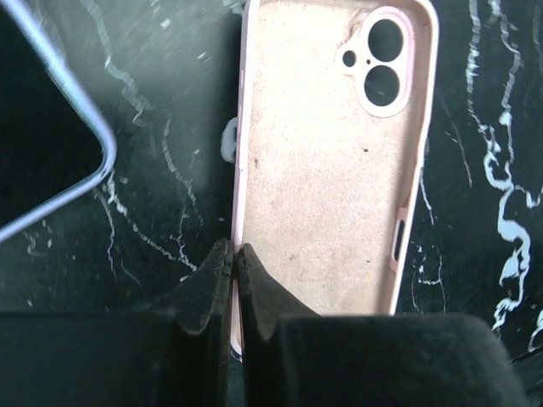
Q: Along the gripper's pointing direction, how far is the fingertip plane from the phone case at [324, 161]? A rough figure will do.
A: roughly 4 centimeters
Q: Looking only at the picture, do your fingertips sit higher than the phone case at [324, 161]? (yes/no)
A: no
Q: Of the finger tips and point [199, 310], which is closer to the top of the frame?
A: the finger tips
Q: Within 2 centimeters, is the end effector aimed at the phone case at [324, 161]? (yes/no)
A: no
